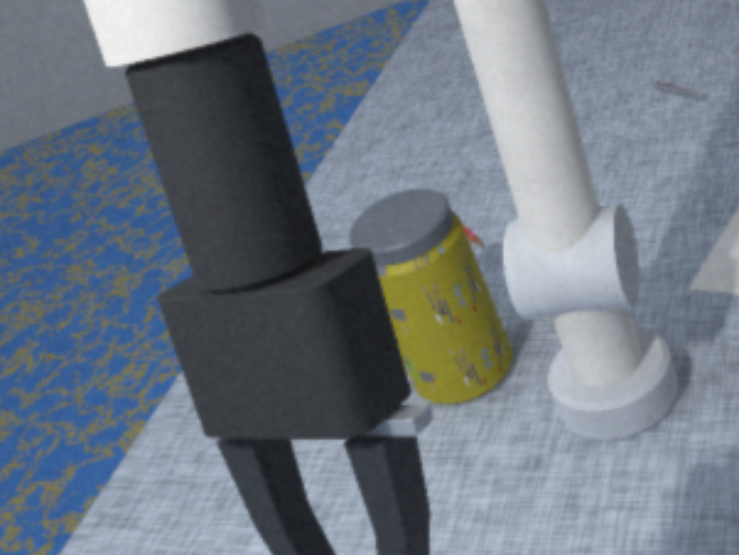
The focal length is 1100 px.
Input: Of point <583, 303> and point <467, 386>, which one is farther from the camera?
Output: Point <467, 386>
Input: How much distance separates the camera from point <637, 335> in centimetres?
Output: About 72.3 cm
Input: Depth reading at the jar at <435, 295> in centimetres?
Output: About 75.6 cm
Input: the camera and point <602, 318> less than 28 cm apart?
Output: No
Input: quick check: point <580, 374> or point <592, 72> closer to cam?
Output: Point <580, 374>
